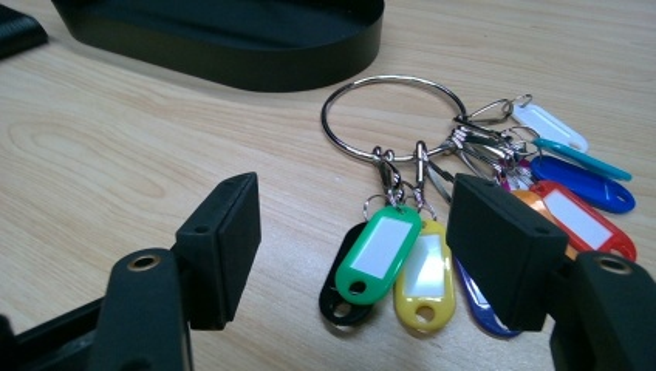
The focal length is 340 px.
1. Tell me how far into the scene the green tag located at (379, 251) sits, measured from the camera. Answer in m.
0.129 metres.
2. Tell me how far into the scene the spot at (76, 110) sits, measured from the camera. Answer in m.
0.212 metres.
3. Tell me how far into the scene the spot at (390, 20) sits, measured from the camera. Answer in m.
0.303 metres.
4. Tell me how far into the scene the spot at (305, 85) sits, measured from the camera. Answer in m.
0.223 metres.
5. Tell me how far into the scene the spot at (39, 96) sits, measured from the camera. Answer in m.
0.222 metres.
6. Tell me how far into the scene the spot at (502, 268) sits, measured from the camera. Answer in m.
0.077 metres.
